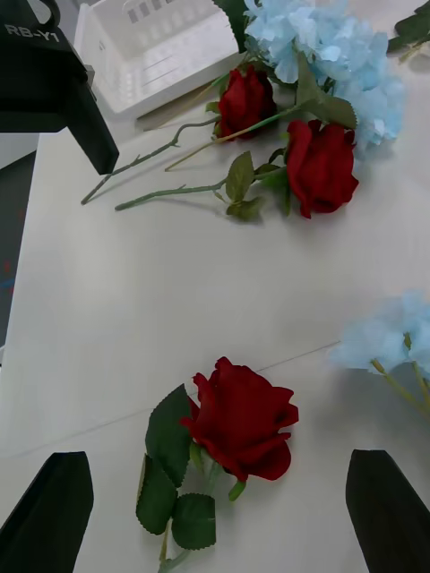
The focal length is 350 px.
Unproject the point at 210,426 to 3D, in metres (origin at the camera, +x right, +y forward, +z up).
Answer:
(0.000, 0.220, -0.087)

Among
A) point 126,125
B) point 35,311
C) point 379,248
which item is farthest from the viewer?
point 126,125

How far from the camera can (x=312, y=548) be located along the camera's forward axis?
221 millimetres

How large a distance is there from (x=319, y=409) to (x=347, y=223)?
0.176m

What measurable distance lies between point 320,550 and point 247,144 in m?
0.420

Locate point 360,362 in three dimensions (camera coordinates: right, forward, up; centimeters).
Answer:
(8.6, 20.0, -4.3)

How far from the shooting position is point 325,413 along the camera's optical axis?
0.258 metres

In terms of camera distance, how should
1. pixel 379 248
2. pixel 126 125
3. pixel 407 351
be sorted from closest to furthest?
pixel 407 351, pixel 379 248, pixel 126 125

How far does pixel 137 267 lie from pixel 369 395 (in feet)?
0.901

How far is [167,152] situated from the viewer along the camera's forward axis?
1.681ft

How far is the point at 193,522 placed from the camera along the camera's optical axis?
0.761 feet

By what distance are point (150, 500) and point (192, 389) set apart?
0.304 ft

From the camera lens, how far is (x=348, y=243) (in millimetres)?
323

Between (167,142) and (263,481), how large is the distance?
1.515 ft

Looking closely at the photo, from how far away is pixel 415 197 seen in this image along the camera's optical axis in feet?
1.052

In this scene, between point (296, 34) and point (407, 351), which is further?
point (296, 34)

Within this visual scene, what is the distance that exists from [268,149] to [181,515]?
390 mm

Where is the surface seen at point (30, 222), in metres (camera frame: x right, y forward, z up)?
(-0.289, 0.562, 0.105)

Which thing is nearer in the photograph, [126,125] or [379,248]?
[379,248]

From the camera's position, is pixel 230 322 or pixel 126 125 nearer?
pixel 230 322

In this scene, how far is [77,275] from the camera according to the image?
1.463 ft

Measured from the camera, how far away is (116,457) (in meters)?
0.302

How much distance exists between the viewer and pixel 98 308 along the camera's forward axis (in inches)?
15.80
